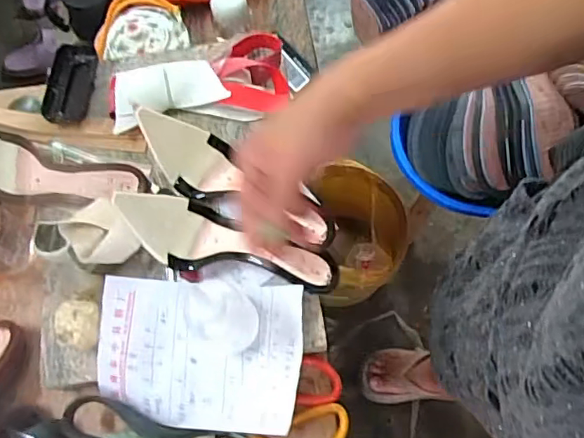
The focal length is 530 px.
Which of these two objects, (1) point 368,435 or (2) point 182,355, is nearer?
(2) point 182,355

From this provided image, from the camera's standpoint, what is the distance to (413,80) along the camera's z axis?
0.38 meters

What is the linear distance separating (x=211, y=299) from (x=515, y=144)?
410 millimetres

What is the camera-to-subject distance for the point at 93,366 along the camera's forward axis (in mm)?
554

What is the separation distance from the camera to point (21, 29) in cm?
169.0

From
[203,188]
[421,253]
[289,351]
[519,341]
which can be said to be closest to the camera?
[519,341]

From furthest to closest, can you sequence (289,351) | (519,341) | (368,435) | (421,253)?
(421,253)
(368,435)
(289,351)
(519,341)

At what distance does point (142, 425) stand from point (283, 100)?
0.39 m

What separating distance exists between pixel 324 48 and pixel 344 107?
1269 millimetres

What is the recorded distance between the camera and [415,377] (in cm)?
115.6

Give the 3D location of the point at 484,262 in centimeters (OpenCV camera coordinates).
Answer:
(18.8, 4.2, 51.7)

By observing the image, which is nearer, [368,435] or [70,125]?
[70,125]

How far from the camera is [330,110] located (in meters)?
0.38

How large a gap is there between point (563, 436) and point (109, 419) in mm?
469

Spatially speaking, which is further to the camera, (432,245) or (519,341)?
(432,245)

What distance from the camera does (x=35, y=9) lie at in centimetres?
166.1

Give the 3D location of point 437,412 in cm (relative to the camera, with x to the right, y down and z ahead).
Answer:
(33.8, 44.8, 123.1)

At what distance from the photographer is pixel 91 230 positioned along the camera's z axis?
0.55m

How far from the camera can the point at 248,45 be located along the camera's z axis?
2.175ft

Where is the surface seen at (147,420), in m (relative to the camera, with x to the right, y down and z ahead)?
(-0.147, 0.204, 0.538)

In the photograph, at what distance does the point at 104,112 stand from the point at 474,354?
0.50 metres

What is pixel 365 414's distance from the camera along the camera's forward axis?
1.23 metres

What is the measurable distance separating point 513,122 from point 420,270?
2.450 feet
